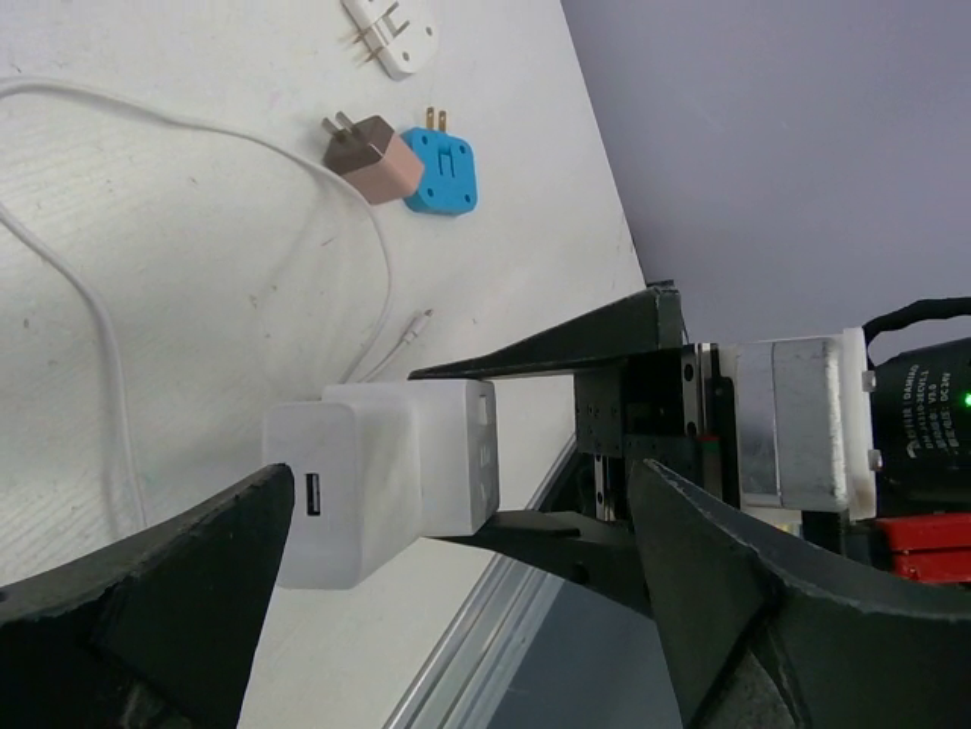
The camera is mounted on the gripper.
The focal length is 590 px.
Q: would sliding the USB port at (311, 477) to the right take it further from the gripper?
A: nope
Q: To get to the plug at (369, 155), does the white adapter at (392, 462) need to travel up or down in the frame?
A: up
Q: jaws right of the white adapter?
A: yep
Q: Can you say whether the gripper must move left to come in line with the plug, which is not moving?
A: yep
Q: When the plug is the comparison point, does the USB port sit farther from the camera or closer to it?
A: closer
